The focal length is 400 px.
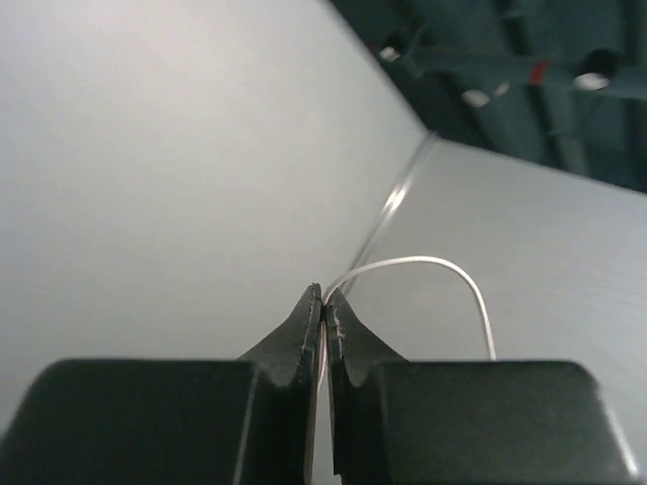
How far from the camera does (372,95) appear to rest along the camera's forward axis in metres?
0.894

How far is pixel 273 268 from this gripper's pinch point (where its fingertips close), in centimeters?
76.2

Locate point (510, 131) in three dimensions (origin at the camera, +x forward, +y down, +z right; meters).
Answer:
(3.565, -1.019, 1.682)

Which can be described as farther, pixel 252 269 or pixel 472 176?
pixel 472 176

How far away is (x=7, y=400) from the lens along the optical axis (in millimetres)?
642

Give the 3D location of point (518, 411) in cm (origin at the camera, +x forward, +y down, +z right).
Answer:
(3.1, 1.3, 1.5)

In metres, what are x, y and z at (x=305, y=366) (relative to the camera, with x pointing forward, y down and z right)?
(0.077, 0.024, -0.004)

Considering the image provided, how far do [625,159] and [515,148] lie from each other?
0.943 metres

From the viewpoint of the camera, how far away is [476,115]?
12.811 feet

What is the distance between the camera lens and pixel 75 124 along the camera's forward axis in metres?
0.561

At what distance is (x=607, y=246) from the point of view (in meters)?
0.773

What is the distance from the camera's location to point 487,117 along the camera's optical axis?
3515 mm

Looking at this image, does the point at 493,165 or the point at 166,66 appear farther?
the point at 493,165

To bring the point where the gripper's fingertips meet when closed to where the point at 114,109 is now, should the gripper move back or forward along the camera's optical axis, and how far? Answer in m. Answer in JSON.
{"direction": "forward", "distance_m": 0.435}

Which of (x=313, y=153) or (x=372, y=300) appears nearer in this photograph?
(x=313, y=153)

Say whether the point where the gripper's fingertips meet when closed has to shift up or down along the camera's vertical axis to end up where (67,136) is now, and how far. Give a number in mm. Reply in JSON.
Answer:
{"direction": "up", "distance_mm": 171}

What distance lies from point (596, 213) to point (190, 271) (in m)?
0.825

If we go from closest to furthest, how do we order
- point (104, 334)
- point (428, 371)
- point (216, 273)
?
point (428, 371) → point (104, 334) → point (216, 273)

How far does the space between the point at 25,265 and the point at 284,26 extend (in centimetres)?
57.4

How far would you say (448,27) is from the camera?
2600 millimetres

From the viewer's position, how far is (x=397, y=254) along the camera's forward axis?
1043 millimetres

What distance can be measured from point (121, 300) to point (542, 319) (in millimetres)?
814

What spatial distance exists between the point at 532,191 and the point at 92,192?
0.875m

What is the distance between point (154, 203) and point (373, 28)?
3091 millimetres

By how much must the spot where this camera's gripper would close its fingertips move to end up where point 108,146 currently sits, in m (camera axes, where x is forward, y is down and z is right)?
(0.448, -0.167, -0.323)

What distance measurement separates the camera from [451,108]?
417.2 cm

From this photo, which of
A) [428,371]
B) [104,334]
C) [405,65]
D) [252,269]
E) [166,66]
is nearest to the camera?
[428,371]
